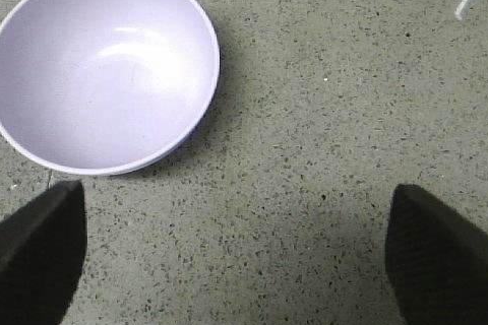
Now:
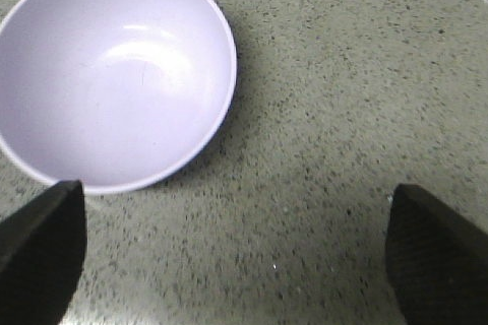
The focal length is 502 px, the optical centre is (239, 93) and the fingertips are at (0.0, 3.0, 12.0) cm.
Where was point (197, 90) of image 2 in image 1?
[182, 88]
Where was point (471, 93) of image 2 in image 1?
[435, 90]
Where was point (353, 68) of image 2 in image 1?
[327, 68]
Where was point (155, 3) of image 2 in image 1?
[144, 7]
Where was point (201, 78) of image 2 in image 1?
[186, 77]
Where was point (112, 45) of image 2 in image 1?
[104, 46]
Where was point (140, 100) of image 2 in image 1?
[130, 97]
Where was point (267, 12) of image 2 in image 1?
[249, 18]
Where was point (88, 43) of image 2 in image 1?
[81, 44]
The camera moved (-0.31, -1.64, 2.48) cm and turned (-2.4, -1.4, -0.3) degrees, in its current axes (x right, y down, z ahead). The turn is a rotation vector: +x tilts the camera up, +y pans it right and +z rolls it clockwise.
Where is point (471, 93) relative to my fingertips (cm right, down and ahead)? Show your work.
Match in image 1: (435, 90)
Lens distortion: small
Without the rotation = (435, 90) rotated by (2.4, 1.4, 0.3) degrees = (450, 70)
Parallax in y = 70 - 93 = -23 px
Pixels from centre = 70 - 93 = -23 px
Depth = (focal length · move down - pixels from centre · move ahead) / parallax = (502 · (-1.64) - (-23) · 2.48) / (-23) = (-823.28 - (-57.04)) / (-23) = -766.24 / (-23) = 33.3 cm
Right of the camera ≈ 15.2 cm
Down from the camera ≈ 0.0 cm
From the fingertips = (right, down, depth) - fingertips = (15.2, 0.0, 33.3) - (0.0, 3.0, 12.0) = (15.2, -3.0, 21.3) cm
Between the fingers? no
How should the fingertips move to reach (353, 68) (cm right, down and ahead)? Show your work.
Match in image 1: (327, 68)
Lens distortion: small
Without the rotation = (327, 68) rotated by (2.4, 1.4, 0.3) degrees = (340, 47)
Parallax in y = 47 - 68 = -21 px
Pixels from centre = 47 - 93 = -46 px
Depth = (focal length · move down - pixels from centre · move ahead) / parallax = (502 · (-1.64) - (-46) · 2.48) / (-21) = (-823.28 - (-114.08)) / (-21) = -709.2 / (-21) = 33.8 cm
Right of the camera = (x - centre x) · depth / focal length = (353 - 239) · 33.8 / 502 = 7.7 cm
Down from the camera = (y - centre y) · depth / focal length = (68 - 93) · 33.8 / 502 = -1.7 cm
From the fingertips = (right, down, depth) - fingertips = (7.7, -1.7, 33.8) - (0.0, 3.0, 12.0) = (7.7, -4.7, 21.8) cm
Between the fingers? no
